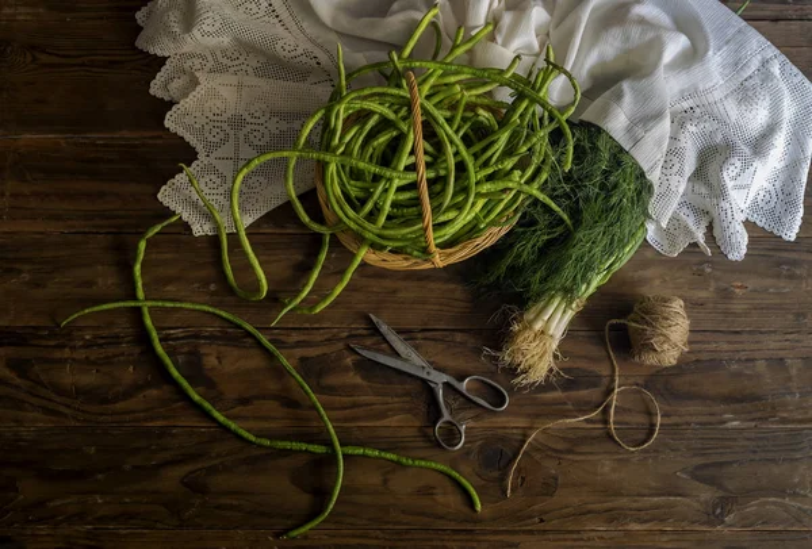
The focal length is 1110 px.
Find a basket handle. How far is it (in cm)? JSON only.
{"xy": [421, 171], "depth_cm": 125.2}
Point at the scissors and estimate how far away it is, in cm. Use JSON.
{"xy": [432, 380], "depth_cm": 145.5}
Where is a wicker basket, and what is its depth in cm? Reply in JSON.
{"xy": [426, 217], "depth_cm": 126.8}
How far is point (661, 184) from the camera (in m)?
1.47
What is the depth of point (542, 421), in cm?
147.5
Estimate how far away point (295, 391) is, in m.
1.47
